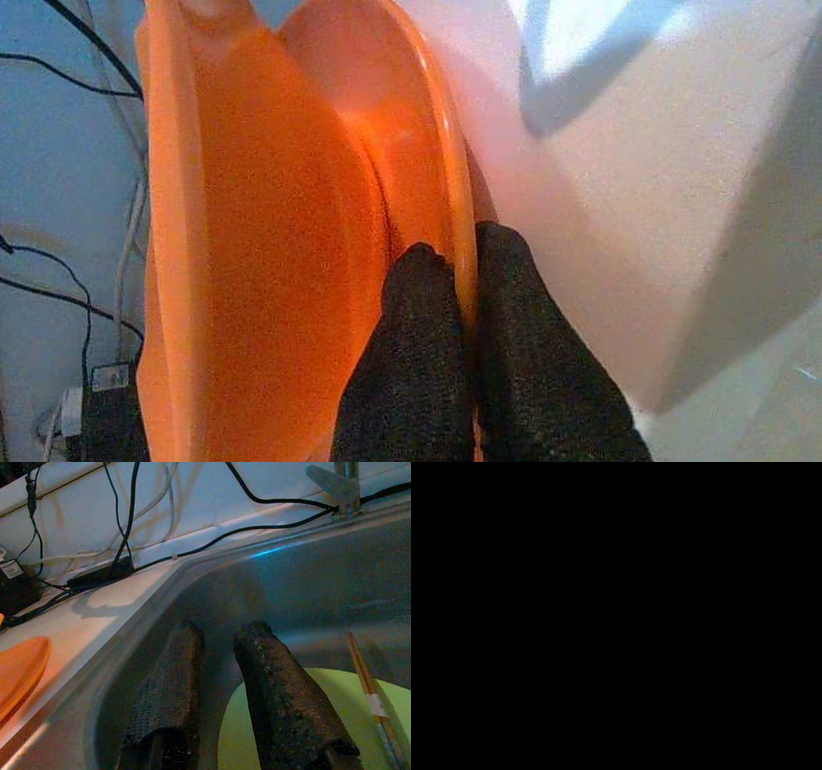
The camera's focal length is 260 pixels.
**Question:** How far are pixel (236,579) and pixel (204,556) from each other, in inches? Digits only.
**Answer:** 3.3

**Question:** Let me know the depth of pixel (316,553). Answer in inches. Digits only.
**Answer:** 13.6

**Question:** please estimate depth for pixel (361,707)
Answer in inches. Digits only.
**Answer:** 10.9

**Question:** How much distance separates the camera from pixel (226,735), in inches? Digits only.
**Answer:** 11.5

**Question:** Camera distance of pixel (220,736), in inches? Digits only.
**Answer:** 11.6

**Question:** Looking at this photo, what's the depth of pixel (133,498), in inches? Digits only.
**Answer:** 15.6

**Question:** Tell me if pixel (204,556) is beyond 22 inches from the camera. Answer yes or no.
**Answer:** no

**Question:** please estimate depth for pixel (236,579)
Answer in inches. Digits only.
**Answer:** 14.9

